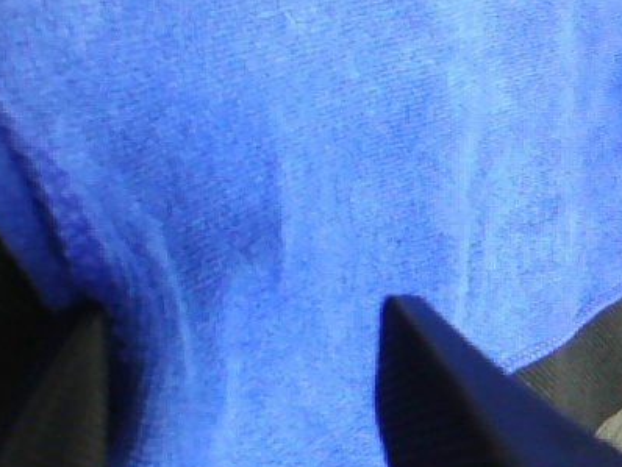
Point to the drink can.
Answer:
This image doesn't seem to have a drink can in it.
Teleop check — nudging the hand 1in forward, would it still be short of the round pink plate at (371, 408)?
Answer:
No round pink plate in view, so I can't say.
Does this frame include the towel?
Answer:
yes
